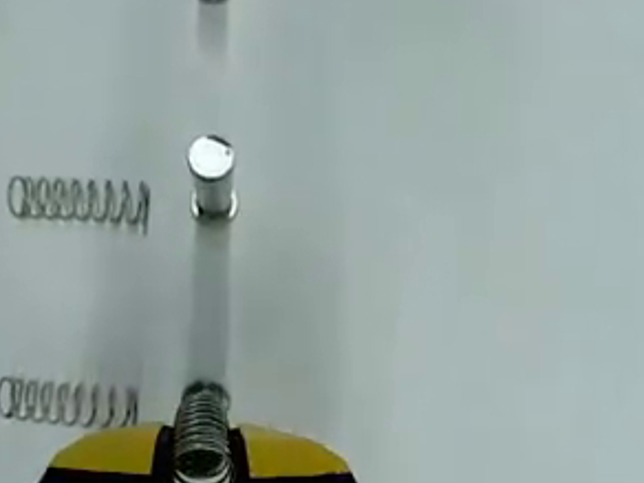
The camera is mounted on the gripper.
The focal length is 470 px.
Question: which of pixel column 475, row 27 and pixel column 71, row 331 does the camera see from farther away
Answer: pixel column 475, row 27

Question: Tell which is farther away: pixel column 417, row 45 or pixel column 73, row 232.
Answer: pixel column 417, row 45

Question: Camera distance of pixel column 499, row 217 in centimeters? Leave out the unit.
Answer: 19.0

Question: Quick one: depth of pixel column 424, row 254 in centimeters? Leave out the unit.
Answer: 18.0

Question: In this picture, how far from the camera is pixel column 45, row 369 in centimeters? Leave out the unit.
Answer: 14.3

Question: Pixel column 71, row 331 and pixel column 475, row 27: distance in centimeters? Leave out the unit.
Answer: 22.2

